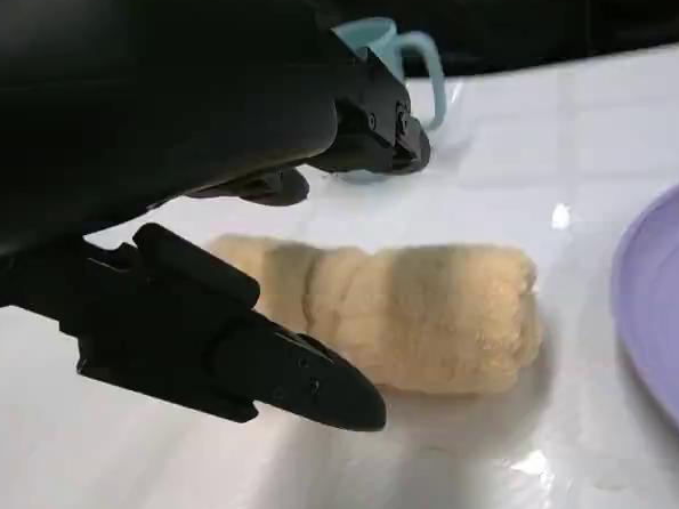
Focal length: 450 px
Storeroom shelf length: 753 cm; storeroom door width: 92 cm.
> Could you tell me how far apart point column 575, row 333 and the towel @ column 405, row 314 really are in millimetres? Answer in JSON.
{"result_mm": 90}
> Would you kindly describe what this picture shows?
A black gripper is held over a rolled-up beige towel on a shiny white surface, with a light blue mug behind it and part of a round item at the right.
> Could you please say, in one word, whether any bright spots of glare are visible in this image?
Yes
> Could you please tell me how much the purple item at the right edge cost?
Sorry, I can't tell its price.
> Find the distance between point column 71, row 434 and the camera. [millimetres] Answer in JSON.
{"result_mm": 266}
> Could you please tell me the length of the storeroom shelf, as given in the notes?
The storeroom shelf is 753 cm long.
